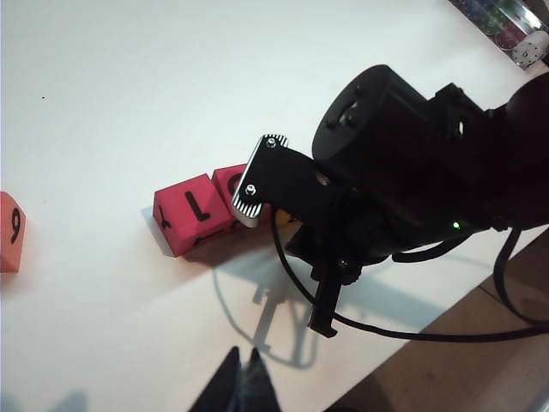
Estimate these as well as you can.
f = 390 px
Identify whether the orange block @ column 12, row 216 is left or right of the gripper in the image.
left
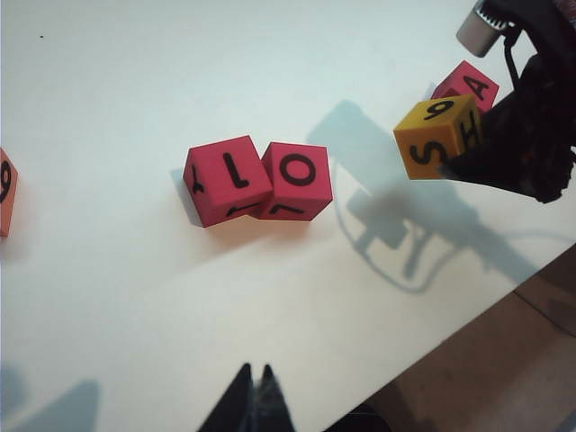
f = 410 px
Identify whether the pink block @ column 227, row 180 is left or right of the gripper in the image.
left
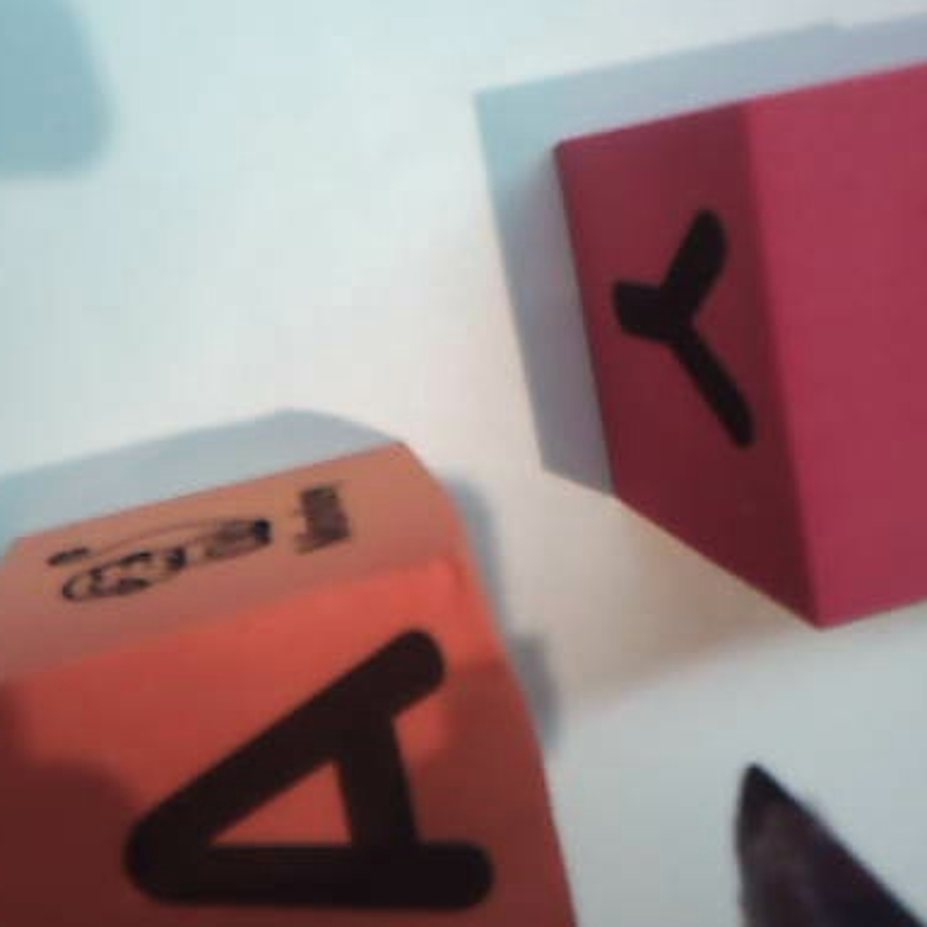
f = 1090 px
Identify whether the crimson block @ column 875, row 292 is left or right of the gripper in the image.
right
